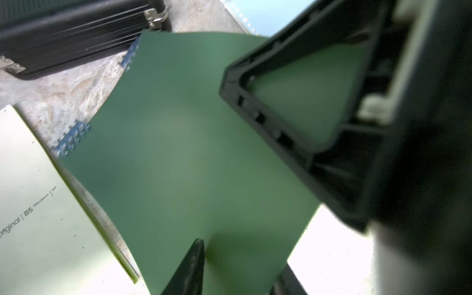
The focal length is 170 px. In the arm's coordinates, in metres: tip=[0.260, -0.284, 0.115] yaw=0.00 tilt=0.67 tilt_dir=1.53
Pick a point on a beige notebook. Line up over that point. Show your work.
Beige notebook: at (58, 258)
Spot straight below the gripper: (230, 213)
Error right in the picture: about -0.196 m
Error up in the picture: about -0.044 m
Picture right, in the arm's axes = (cos(yaw), sin(yaw)) = (cos(0.00), sin(0.00)) = (1.000, 0.000)
Picture up, in the arm's axes = (-sin(yaw), cos(yaw)) = (0.000, 1.000)
Move = error right * picture right + error up * picture up = -0.196 * (1.000, 0.000) + (-0.044) * (0.000, 1.000) = (-0.196, -0.044) m
New position = tip + move = (0.260, -0.284) + (-0.196, -0.044) = (0.064, -0.328) m
Distance to move = sqrt((-0.196)^2 + (-0.044)^2) = 0.201 m
Lined up before the move (within 0.02 m)? 0.201 >= 0.02, so no
